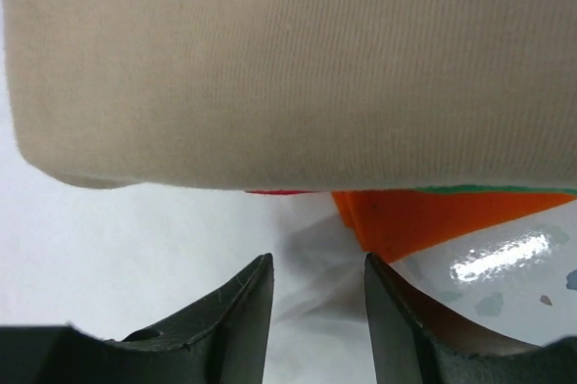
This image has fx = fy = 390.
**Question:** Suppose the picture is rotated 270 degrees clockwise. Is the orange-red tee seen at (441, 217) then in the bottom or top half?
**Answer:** Top.

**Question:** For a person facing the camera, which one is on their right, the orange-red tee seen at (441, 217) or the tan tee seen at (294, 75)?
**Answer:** The tan tee.

